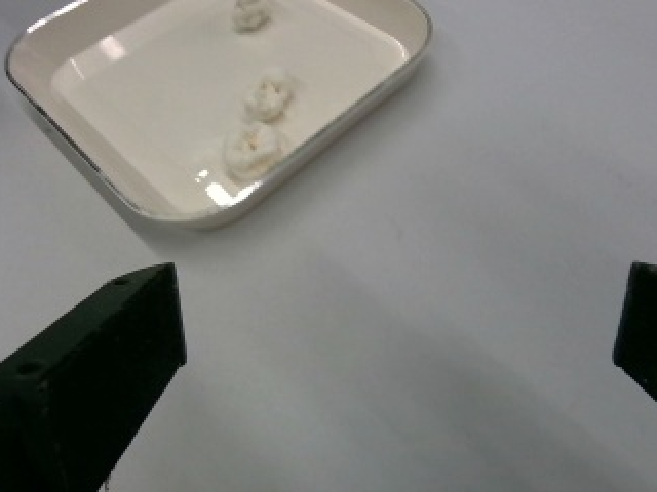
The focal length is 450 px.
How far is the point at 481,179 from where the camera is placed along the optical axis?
17.1cm

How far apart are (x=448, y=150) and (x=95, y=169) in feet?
0.439

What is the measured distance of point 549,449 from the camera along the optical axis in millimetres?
122

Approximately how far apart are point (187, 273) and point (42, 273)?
55 mm

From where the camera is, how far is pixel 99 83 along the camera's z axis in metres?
0.216

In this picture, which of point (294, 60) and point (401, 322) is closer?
point (401, 322)

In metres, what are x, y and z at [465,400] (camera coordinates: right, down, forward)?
(0.041, 0.047, 0.132)

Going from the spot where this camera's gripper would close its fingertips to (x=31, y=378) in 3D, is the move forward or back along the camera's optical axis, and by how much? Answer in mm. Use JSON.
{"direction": "back", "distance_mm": 54}

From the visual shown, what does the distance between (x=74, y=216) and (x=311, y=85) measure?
112 mm

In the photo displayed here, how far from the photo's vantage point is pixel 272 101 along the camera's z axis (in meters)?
0.186

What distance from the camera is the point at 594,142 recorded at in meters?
0.174

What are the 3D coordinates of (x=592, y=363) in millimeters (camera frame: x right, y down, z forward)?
(82, 37, 133)

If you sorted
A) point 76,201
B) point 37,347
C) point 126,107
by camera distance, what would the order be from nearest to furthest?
point 37,347
point 76,201
point 126,107

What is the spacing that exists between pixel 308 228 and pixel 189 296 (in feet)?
0.158

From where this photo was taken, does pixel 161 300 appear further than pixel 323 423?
No

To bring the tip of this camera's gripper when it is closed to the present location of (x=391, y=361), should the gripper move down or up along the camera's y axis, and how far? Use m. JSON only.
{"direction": "down", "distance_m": 0.030}

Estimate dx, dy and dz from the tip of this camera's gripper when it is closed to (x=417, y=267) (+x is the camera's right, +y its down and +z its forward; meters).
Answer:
(0.015, 0.001, 0.043)

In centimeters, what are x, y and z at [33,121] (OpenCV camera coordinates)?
(-13.3, -5.7, 21.0)

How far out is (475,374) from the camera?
135 mm

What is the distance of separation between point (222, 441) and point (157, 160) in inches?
4.53

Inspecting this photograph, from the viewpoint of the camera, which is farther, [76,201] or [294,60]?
[294,60]

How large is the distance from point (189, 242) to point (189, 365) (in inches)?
1.84

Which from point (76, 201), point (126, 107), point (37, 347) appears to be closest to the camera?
point (37, 347)

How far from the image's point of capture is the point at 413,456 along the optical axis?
0.413 ft

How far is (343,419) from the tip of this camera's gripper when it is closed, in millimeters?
51

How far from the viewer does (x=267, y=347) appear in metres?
0.146

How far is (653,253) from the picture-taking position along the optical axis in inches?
5.84
